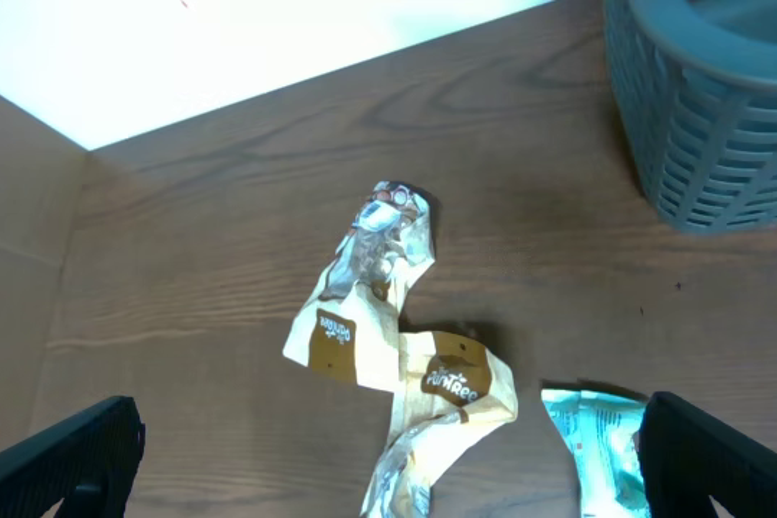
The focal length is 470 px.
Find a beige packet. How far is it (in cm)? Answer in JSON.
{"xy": [344, 337], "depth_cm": 46.2}
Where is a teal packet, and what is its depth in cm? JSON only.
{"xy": [596, 417], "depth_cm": 36.4}
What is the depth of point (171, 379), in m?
0.577
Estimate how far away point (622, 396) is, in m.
0.396
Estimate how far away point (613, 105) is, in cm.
48.6
